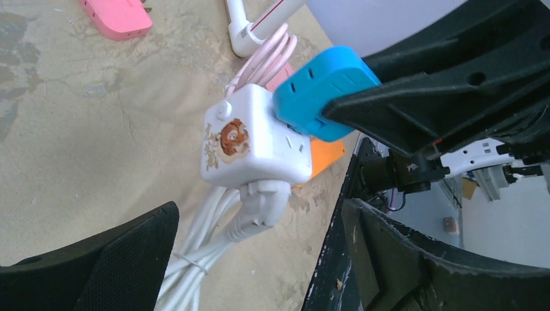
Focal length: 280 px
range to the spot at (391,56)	6.5 inches.
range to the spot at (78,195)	9.3 inches.
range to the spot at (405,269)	3.6 inches.
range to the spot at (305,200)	17.2 inches.
